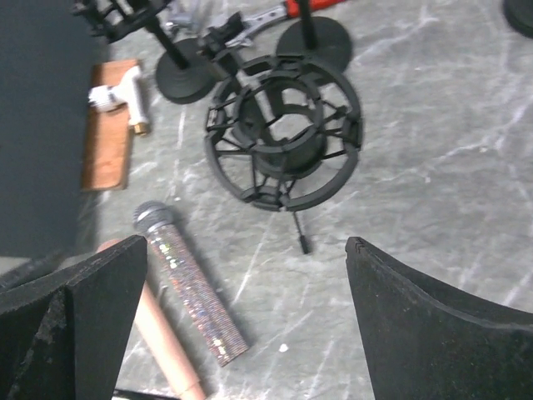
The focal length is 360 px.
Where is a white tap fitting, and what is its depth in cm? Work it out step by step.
Location: (107, 97)
Edges: (94, 107), (142, 99)
Span in pixels = sqrt((142 - 94)^2 + (107 - 99)^2) = 49 px
Actual span ≈ 7.2 cm
Depth = focal length * actual span / span in pixels = 360 * 7.2 / 49 = 52.9 cm
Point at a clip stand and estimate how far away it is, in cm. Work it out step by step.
Location: (316, 37)
Edges: (290, 26), (351, 43)
Span in pixels = sqrt((351 - 290)^2 + (43 - 26)^2) = 63 px
Actual span ≈ 9.2 cm
Depth = focal length * actual span / span in pixels = 360 * 9.2 / 63 = 52.6 cm
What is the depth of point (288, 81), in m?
0.207
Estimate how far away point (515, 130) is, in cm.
42.1
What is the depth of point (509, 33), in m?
0.453
